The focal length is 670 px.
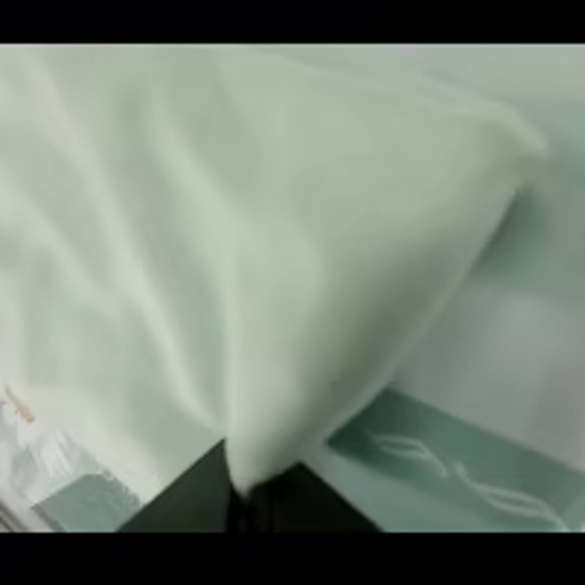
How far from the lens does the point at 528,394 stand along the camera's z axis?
0.16 m

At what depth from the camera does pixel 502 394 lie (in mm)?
160

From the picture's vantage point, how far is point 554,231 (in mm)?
134

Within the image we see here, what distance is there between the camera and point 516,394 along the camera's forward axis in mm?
157
